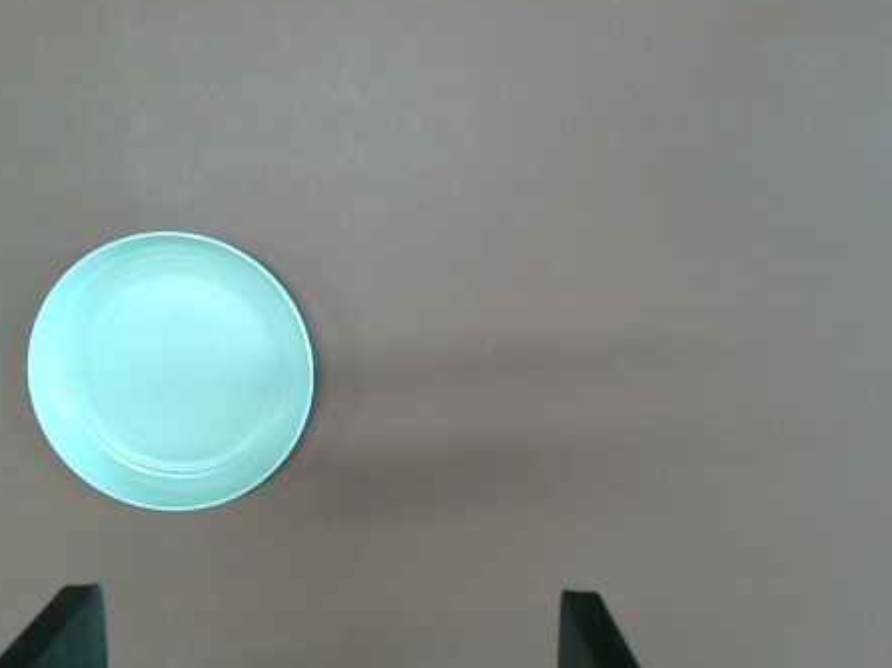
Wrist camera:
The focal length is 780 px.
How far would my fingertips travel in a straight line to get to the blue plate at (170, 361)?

16.6 in

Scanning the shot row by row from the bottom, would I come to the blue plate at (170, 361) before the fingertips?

no

